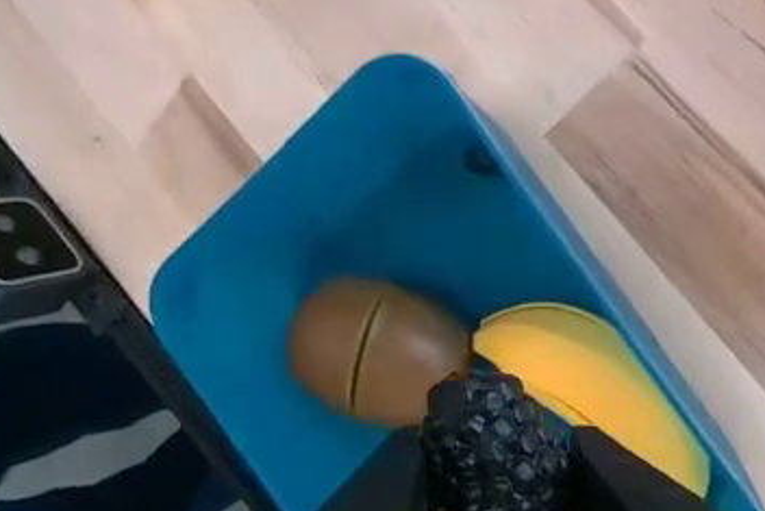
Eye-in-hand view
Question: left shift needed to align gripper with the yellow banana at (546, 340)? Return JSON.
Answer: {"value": false}

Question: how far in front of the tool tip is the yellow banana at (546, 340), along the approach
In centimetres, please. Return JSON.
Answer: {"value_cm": 11.6}

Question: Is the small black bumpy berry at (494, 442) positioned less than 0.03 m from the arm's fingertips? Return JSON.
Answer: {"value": true}

